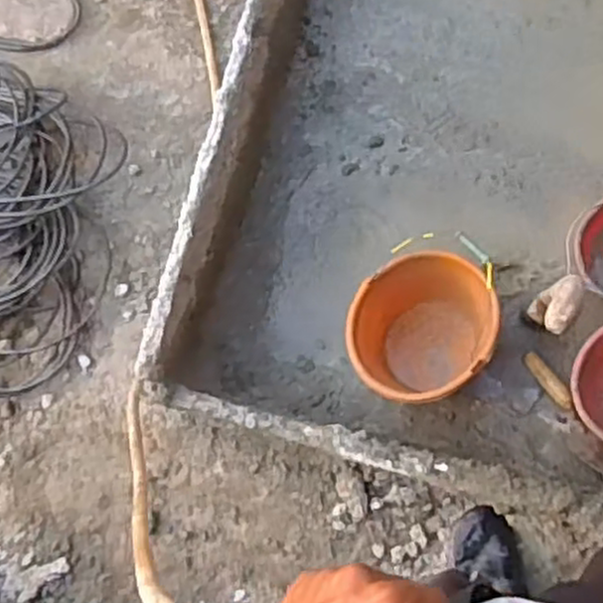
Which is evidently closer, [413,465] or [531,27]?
[413,465]

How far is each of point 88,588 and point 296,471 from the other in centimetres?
46.7

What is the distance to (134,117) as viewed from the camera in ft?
5.780

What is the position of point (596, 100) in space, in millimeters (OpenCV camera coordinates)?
(644, -438, 1543)

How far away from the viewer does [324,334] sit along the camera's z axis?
5.005ft

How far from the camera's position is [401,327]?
1465 mm

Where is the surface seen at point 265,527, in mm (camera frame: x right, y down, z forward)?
(-58, 416, 1454)

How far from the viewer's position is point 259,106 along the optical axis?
1.522 metres

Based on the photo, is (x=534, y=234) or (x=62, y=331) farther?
(x=62, y=331)

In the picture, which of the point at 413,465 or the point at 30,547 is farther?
the point at 30,547

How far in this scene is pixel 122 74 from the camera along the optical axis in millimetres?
1778

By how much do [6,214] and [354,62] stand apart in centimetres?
81.3

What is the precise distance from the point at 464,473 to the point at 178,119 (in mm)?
1010

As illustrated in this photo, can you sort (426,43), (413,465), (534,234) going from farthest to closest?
(426,43) > (534,234) > (413,465)

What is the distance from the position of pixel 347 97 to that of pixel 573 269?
24.78 inches

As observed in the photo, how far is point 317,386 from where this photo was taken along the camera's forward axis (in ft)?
4.890

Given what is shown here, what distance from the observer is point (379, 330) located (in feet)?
4.516

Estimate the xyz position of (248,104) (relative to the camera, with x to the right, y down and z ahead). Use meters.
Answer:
(-0.097, -0.383, 1.459)

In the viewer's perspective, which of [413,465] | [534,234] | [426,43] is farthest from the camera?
[426,43]

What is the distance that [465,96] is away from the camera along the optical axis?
1.586 m

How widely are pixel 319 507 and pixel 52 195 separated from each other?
0.854 meters

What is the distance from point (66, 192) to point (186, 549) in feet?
2.550

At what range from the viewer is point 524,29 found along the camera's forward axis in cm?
159.3
